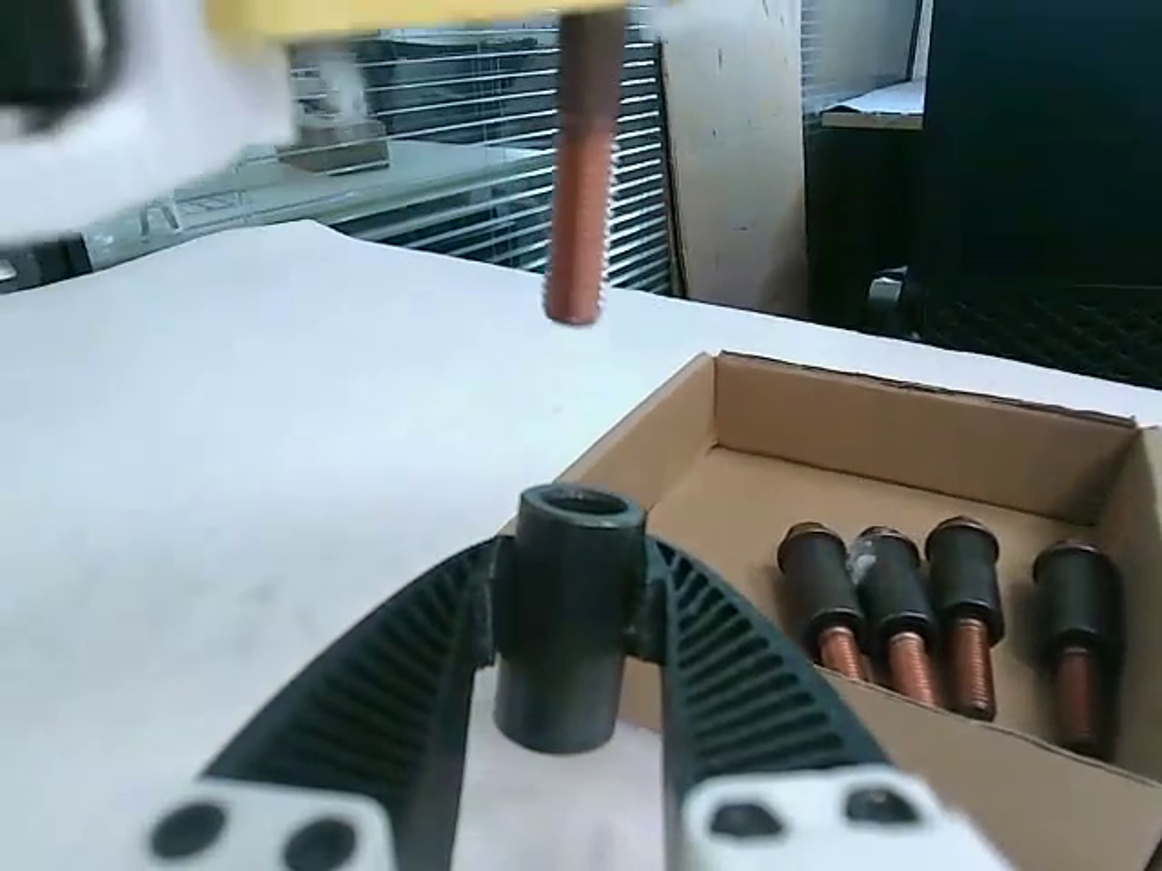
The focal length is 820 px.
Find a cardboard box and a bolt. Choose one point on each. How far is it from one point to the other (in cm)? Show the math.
Cardboard box: pixel (748, 445), depth ≈ 32.8 cm
Bolt: pixel (963, 552), depth ≈ 23.3 cm
Offset across the image ≈ 5.2 cm
Depth offset = 32.8 − 23.3 = 9.5 cm
Straight-line distance = √(offset across the image² + depth offset²) = √(5.2² + 9.5²) = 10.8 cm
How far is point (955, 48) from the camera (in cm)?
63.6
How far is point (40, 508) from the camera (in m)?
0.319
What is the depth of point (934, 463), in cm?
29.2
